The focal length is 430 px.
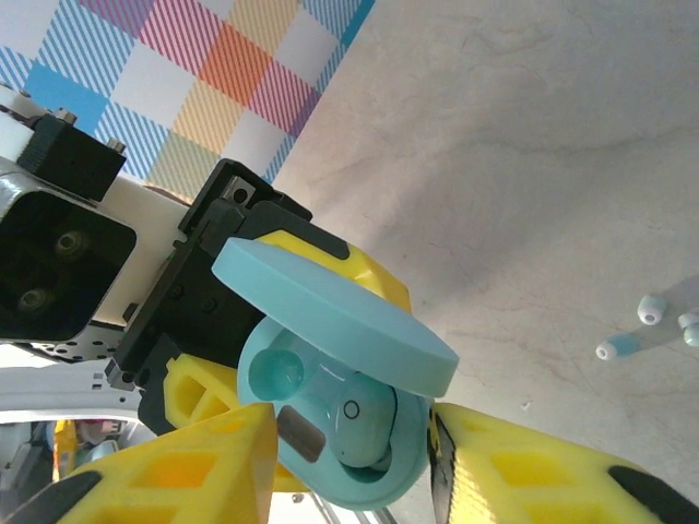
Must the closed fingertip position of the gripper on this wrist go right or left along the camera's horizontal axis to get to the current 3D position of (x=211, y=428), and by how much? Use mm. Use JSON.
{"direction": "left", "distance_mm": 26}

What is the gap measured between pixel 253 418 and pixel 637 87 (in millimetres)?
417

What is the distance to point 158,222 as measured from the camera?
6.23 inches

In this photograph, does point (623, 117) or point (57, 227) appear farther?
point (623, 117)

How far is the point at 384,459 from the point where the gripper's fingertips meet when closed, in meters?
0.014

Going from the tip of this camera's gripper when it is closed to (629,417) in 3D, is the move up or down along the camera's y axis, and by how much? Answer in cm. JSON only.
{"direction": "down", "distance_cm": 7.3}

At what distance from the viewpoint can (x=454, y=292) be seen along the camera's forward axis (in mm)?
420

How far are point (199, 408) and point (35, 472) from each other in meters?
1.249

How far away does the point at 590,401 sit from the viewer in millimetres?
316

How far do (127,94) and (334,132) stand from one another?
0.293 metres

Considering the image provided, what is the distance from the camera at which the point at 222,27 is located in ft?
2.010

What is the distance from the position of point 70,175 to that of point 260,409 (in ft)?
0.284

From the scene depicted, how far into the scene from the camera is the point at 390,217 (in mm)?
507

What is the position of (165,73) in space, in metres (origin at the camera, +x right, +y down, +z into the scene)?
(-0.253, -0.269, 0.603)

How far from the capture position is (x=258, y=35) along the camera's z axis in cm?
64.4

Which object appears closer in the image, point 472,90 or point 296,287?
point 296,287

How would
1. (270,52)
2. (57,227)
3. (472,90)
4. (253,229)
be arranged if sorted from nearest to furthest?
(57,227) < (253,229) < (472,90) < (270,52)

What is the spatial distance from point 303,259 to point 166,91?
0.619 meters

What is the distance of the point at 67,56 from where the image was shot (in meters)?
0.536

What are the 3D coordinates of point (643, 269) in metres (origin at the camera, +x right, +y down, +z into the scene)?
(0.223, 0.004, 0.316)

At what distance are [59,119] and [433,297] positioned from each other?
370mm

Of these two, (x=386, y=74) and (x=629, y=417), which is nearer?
(x=629, y=417)

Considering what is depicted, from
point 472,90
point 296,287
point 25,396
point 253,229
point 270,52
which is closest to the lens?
point 296,287

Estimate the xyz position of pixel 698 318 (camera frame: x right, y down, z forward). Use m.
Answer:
(0.233, 0.036, 0.280)

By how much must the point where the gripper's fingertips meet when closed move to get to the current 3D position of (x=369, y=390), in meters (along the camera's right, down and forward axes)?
(0.004, -0.006, 0.006)

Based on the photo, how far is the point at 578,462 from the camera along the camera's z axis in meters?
0.064

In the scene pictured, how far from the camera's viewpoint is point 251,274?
82 mm
